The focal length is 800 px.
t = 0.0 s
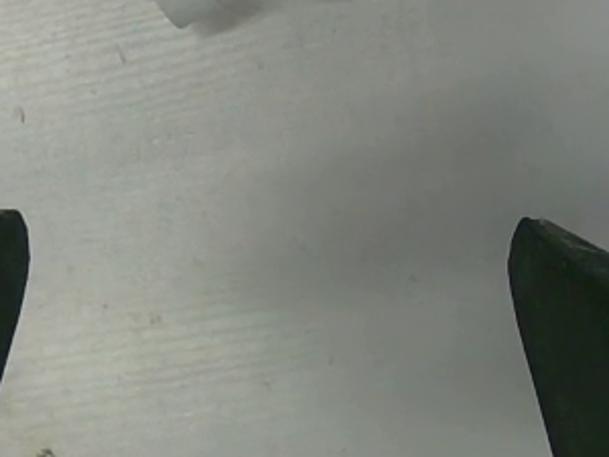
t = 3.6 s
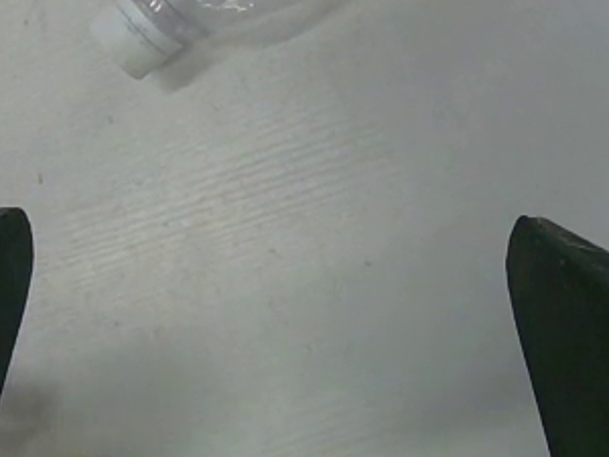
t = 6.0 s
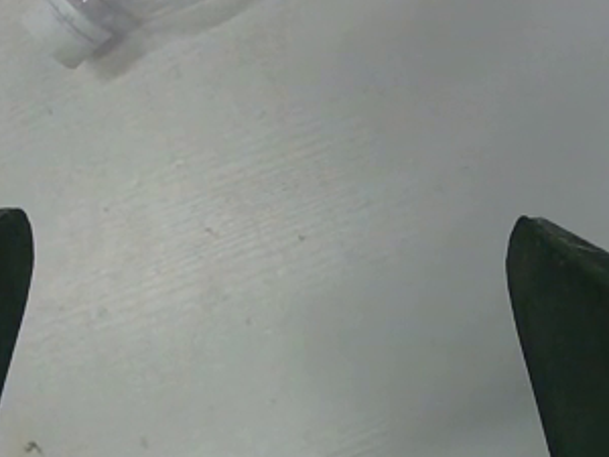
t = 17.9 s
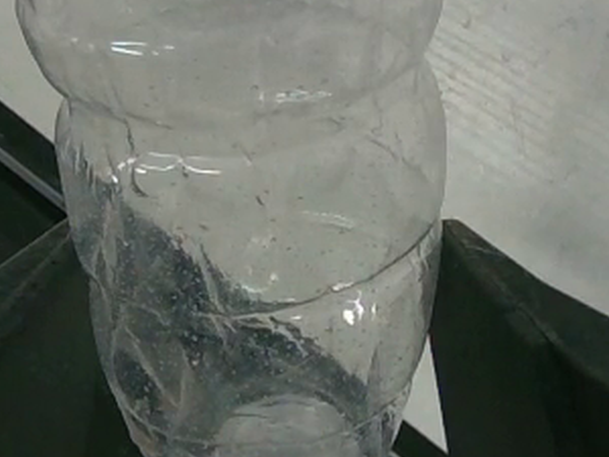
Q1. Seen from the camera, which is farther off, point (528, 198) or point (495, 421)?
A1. point (528, 198)

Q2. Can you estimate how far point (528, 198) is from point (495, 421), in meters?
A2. roughly 0.174 meters

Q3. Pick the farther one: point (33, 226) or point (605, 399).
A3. point (33, 226)

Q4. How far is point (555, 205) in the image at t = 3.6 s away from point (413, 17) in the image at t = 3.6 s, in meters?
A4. roughly 0.090 meters

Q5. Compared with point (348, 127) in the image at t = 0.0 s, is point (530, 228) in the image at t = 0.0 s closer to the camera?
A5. yes

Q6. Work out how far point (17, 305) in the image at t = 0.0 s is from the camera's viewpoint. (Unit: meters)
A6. roughly 0.145 meters

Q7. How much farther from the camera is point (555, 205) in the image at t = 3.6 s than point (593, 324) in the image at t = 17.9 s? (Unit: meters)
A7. 0.203 meters

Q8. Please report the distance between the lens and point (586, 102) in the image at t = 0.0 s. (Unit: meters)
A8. roughly 0.258 meters

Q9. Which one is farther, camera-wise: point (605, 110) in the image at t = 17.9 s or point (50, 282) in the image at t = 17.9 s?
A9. point (605, 110) in the image at t = 17.9 s

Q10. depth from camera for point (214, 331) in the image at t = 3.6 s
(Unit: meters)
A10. roughly 0.315 meters

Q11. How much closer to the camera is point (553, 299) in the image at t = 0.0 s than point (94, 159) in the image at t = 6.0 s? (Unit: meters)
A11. 0.198 meters

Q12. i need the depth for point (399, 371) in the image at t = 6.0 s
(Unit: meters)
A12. roughly 0.309 meters

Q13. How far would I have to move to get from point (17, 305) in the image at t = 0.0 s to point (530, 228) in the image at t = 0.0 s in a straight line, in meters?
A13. roughly 0.093 meters

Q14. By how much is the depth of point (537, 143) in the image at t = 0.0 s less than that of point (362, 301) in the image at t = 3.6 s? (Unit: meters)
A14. 0.048 meters

